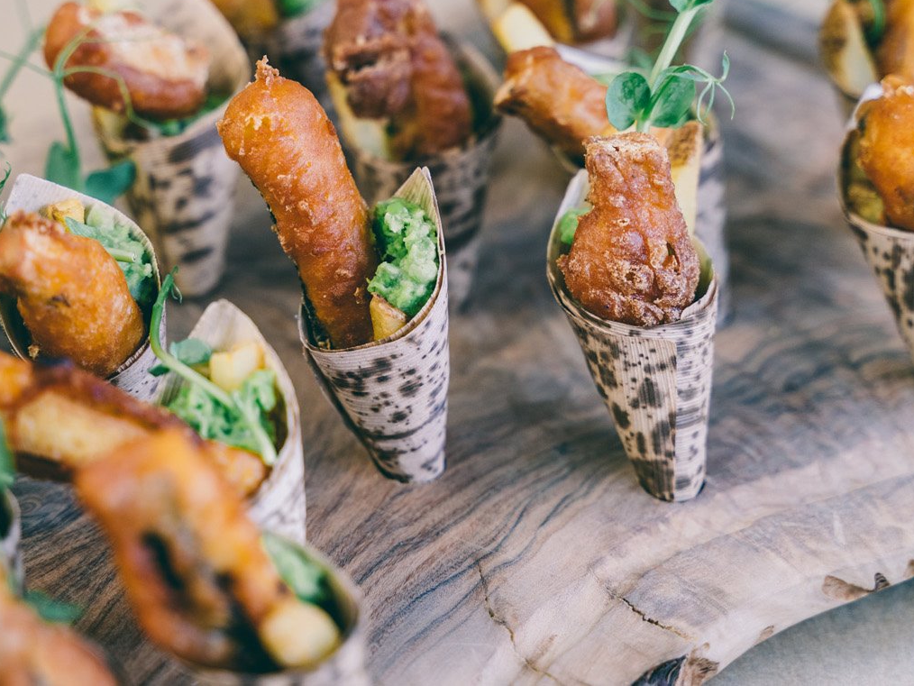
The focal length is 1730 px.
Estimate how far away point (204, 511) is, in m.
0.317
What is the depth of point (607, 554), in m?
0.401
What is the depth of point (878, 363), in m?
0.448
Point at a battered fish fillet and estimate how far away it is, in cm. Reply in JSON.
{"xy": [77, 415], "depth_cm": 35.0}
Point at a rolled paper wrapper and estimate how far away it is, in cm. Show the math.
Location: (649, 376)
Opposite edges: (573, 178), (697, 494)
Apparent span = √((697 − 573)² + (494 − 178)²) = 339 px
Actual span ≈ 7.8 cm
Depth = focal length × actual span ÷ apparent span = 1730 × 7.8 ÷ 339 = 39.8 cm
